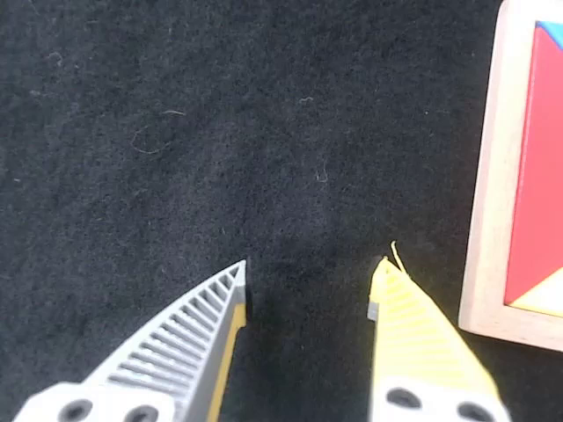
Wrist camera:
does the spot at pixel 25,379 sit closer to the lens than the spot at pixel 187,309 does no
Give me the range from the camera to the spot at pixel 277,47. 0.147 m
What's the depth of the spot at pixel 116,344 in this frame? 0.134 m
Quick one: depth of the spot at pixel 325,326? 0.133 m
what depth is the spot at pixel 137,312 at 0.135 m
How far off is the spot at pixel 53,114 from whoever took this picture? 0.147 m
